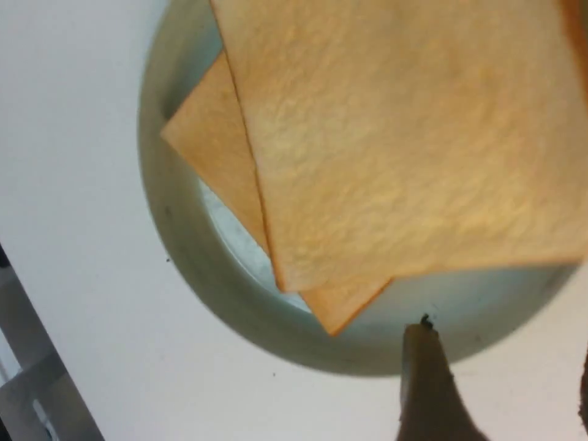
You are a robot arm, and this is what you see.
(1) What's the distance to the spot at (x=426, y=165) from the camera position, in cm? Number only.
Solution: 18.4
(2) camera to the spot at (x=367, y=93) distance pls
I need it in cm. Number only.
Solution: 19.0
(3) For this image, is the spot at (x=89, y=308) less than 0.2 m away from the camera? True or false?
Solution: False
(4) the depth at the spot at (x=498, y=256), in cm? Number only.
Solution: 17.7
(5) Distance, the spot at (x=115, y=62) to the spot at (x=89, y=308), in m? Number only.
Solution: 0.132
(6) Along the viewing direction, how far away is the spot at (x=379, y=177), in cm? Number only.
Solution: 19.1
